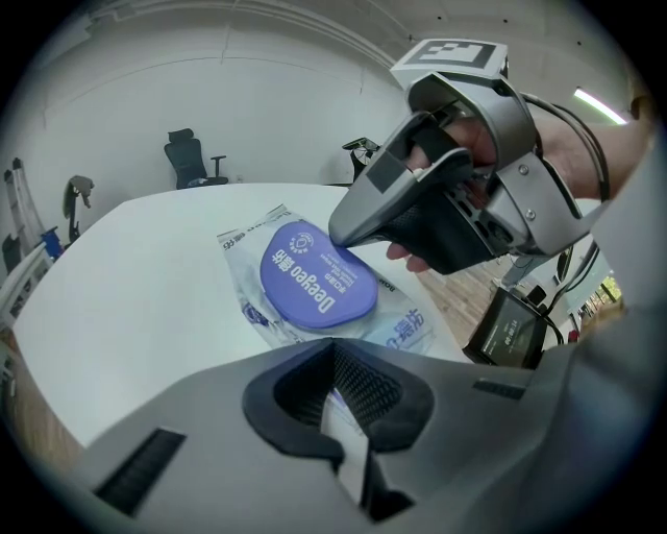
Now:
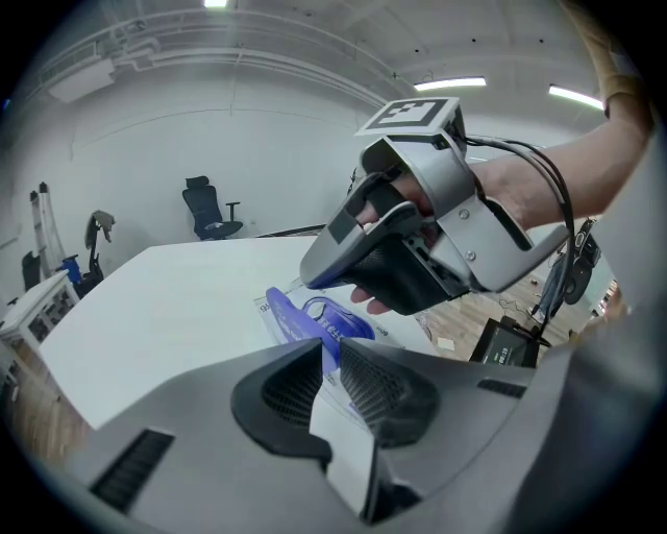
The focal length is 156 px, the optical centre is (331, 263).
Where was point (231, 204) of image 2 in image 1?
[217, 159]
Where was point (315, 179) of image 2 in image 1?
[310, 136]
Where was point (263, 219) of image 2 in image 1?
[250, 175]
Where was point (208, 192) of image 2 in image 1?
[193, 145]
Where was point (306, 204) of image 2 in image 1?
[299, 162]
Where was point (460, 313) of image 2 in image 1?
[447, 289]
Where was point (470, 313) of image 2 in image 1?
[456, 290]
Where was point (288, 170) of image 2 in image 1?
[281, 124]
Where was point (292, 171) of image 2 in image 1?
[285, 125]
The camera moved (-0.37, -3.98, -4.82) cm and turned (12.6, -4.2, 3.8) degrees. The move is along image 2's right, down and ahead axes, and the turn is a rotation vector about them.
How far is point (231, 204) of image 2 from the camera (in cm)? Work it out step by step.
Same point in image 1: (217, 159)
Lens distortion: too large to triangulate
Depth ≈ 192.8 cm
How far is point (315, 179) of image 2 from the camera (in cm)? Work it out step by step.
Same point in image 1: (310, 136)
Lens distortion: too large to triangulate
Depth ≈ 277.3 cm
